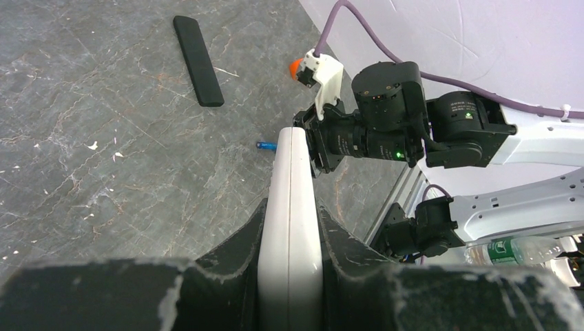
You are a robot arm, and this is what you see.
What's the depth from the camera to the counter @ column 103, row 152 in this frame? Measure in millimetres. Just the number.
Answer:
323
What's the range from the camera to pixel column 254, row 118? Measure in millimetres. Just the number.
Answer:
489
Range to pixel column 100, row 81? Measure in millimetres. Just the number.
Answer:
349
